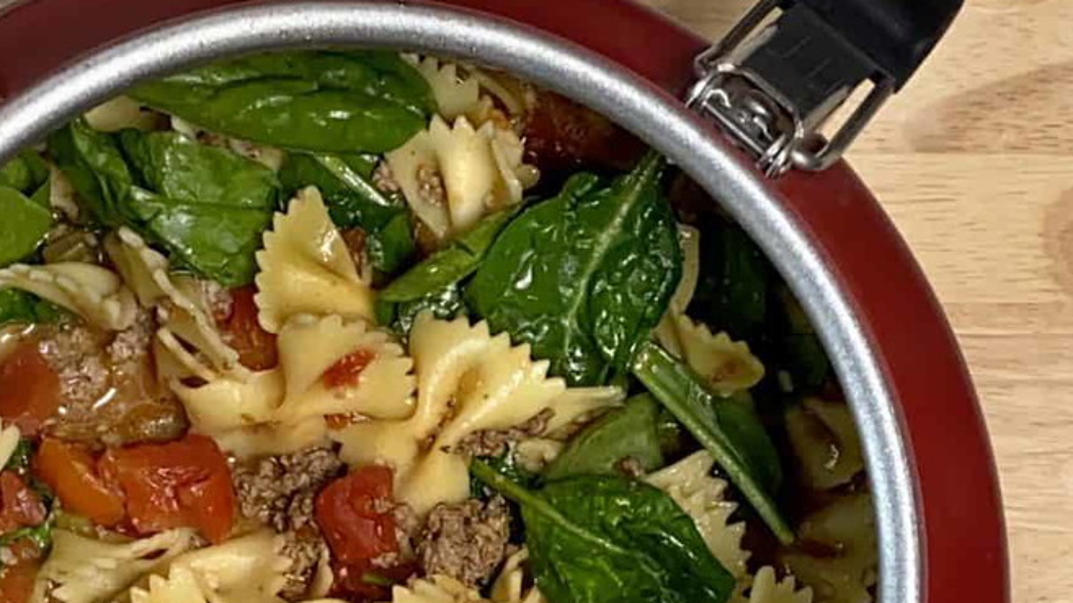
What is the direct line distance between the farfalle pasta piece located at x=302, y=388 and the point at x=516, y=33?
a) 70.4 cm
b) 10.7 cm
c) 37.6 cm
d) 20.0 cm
b) 10.7 cm
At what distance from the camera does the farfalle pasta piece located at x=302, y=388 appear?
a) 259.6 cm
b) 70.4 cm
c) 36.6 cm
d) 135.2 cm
b) 70.4 cm
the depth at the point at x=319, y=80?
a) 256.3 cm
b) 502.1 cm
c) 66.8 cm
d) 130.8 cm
c) 66.8 cm
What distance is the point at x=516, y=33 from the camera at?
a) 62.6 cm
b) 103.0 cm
a) 62.6 cm
